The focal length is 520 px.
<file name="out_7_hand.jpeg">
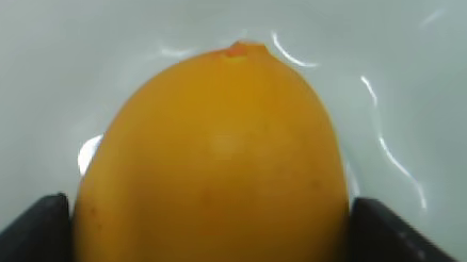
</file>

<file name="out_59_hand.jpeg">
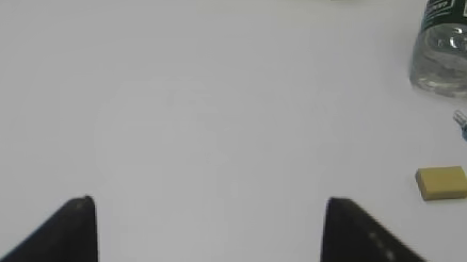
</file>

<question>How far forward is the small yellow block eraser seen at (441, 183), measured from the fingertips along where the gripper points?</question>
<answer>0.235 metres</answer>
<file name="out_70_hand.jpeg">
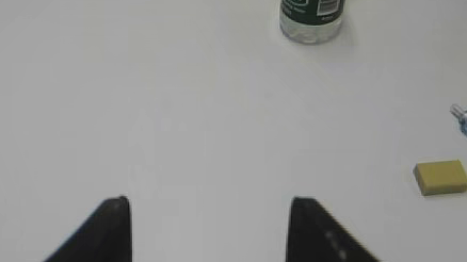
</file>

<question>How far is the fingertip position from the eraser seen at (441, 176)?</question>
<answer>0.316 metres</answer>
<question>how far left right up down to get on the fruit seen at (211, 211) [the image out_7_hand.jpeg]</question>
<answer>right by 0.000 metres, up by 0.022 metres</answer>
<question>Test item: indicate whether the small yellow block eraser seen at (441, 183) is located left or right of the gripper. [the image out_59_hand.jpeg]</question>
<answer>right</answer>
